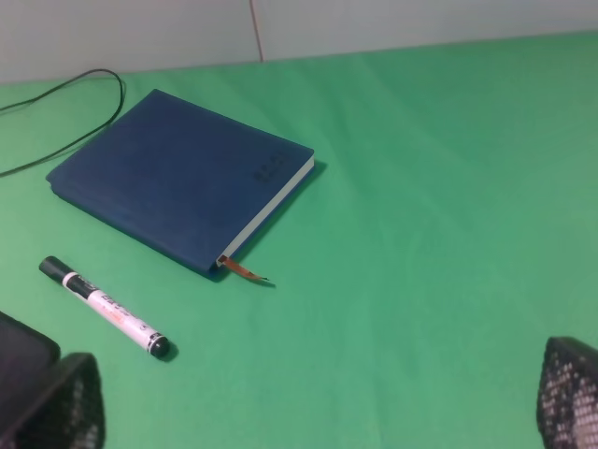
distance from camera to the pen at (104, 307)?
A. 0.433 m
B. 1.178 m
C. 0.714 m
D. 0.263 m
A
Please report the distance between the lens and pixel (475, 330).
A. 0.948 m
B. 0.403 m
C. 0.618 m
B
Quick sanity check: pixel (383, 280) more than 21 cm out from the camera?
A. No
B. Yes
B
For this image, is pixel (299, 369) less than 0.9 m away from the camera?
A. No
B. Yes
B
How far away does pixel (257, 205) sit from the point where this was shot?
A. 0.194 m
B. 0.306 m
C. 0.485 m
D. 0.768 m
C
